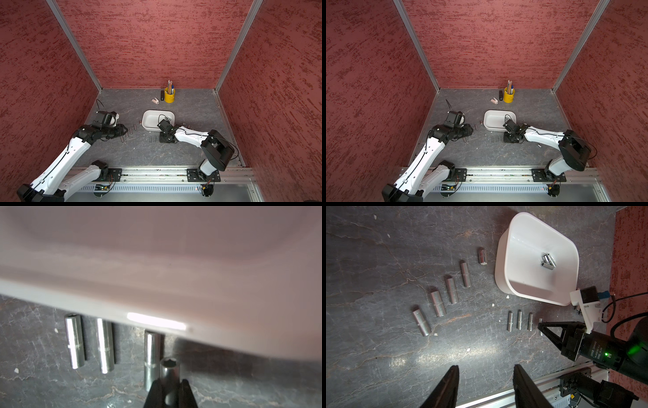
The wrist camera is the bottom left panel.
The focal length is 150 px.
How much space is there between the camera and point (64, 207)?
110 millimetres

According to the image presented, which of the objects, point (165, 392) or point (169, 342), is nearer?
point (165, 392)

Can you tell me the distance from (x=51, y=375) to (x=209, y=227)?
208 millimetres

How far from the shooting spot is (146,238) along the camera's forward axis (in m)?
0.10

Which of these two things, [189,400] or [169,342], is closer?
[189,400]

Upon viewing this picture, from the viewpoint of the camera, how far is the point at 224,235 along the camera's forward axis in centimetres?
7.9

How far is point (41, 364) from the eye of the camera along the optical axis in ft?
0.58

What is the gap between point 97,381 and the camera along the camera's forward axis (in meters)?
0.15

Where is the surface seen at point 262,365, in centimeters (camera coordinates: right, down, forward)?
(6.6, 3.5, 9.3)

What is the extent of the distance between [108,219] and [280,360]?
0.14 metres

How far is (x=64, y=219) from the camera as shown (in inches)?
4.45

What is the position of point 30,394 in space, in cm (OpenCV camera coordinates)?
(-16.4, 10.3, 20.0)

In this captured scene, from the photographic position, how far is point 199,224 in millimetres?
82

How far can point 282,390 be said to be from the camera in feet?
0.30

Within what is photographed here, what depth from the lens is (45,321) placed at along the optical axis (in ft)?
0.51

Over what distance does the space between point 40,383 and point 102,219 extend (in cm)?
19.3

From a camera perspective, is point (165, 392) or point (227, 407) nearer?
point (165, 392)

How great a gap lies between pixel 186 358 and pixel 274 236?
0.288 feet

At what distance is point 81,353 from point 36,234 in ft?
0.33

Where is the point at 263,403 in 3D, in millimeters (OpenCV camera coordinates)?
(71, 62, 99)

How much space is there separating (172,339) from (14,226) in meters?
0.16
